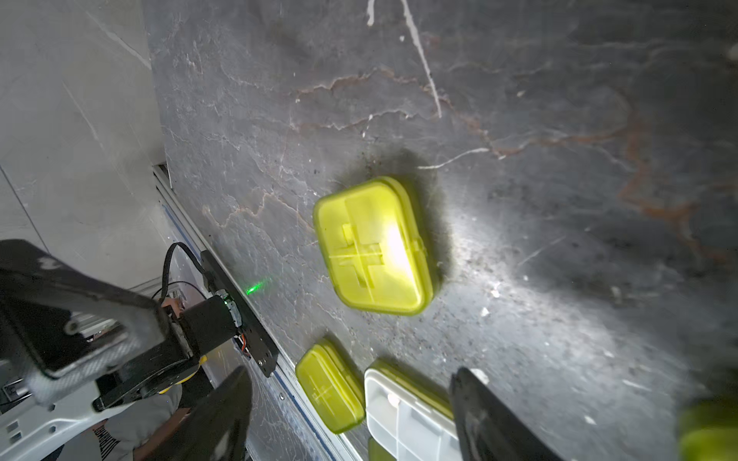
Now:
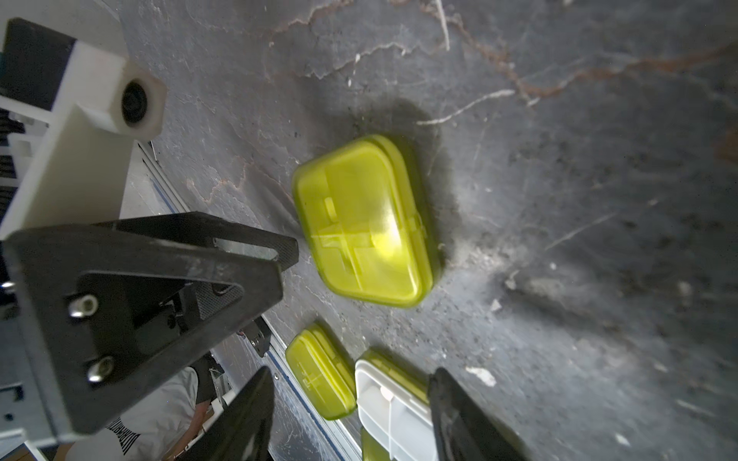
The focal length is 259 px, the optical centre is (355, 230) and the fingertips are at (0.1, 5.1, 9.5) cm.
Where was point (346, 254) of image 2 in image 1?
[360, 271]
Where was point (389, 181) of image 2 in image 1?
[398, 211]
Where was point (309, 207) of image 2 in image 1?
[328, 231]
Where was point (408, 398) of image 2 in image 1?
[415, 401]
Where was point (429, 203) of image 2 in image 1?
[428, 229]
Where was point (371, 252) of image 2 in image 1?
[382, 269]
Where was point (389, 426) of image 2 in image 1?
[397, 431]
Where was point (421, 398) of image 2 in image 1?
[426, 401]
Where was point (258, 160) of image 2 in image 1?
[278, 191]
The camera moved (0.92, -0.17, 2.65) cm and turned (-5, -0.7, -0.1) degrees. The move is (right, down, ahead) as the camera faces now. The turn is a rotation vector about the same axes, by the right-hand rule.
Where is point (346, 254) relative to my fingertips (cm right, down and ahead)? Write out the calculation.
Match in image 1: (360, 271)
Lens distortion: small
Corrected for the turn = (360, 271) rotated by (5, 0.7, 0.1) degrees = (363, 248)
Disparity in x = 363 - 346 = 17 px
Pixels from centre = 363 - 355 = 8 px
Depth = (focal length * move right - pixels from centre * move ahead) / disparity = (259 * 0.92 - 8 * 2.65) / 17 = (238.28 - 21.2) / 17 = 217.08 / 17 = 12.8 cm
Right of the camera = (x - centre x) * depth / focal length = (346 - 355) * 12.8 / 259 = -0.4 cm
Down from the camera = (y - centre y) * depth / focal length = (254 - 230) * 12.8 / 259 = 1.2 cm
From the fingertips = (right, down, depth) - fingertips = (-0.4, 1.2, 12.8) - (0.1, 5.1, 9.5) = (-0.5, -3.9, 3.3) cm
If I closed now, would that point be between the fingertips? no
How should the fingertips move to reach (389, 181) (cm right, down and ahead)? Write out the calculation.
Match in image 1: (398, 211)
Lens distortion: small, but non-square pixels can throw off triangulation
Depth by eye: about 9.8 cm
Right of the camera = (x - centre x) * depth / focal length = (389 - 355) * 9.8 / 259 = 1.3 cm
Down from the camera = (y - centre y) * depth / focal length = (181 - 230) * 9.8 / 259 = -1.9 cm
From the fingertips = (right, down, depth) - fingertips = (1.3, -1.9, 9.8) - (0.1, 5.1, 9.5) = (1.2, -7.0, 0.3) cm
If I closed now, would that point be between the fingertips? no
